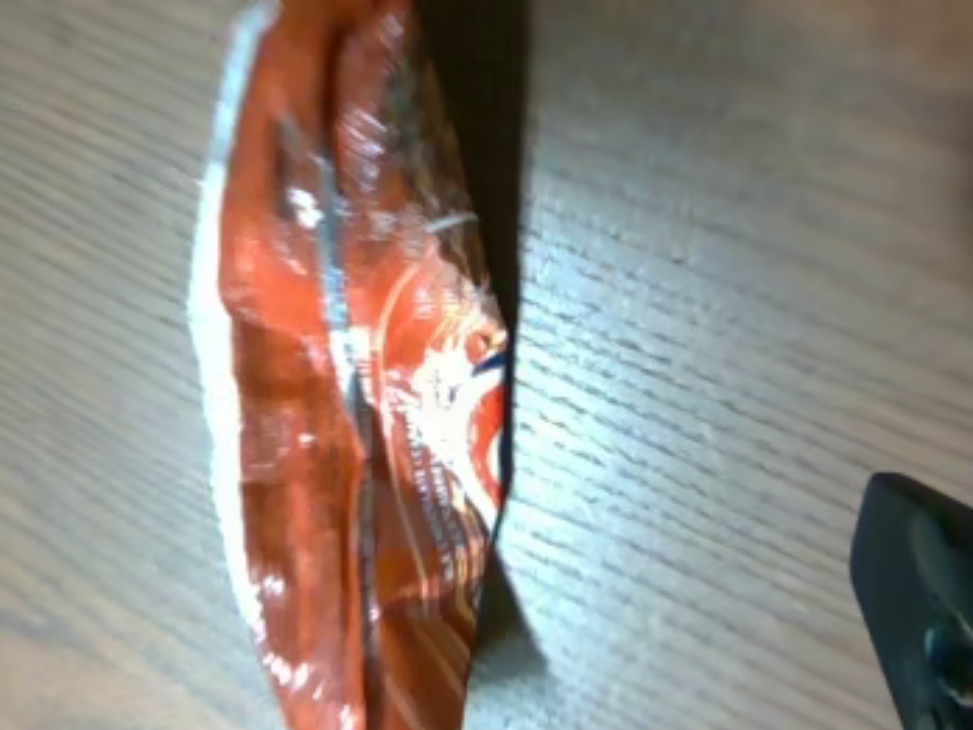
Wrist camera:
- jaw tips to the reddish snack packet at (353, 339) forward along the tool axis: 1.6in
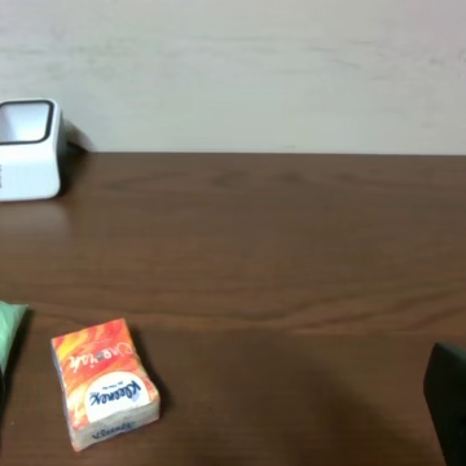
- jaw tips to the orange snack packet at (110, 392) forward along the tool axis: 4.3in
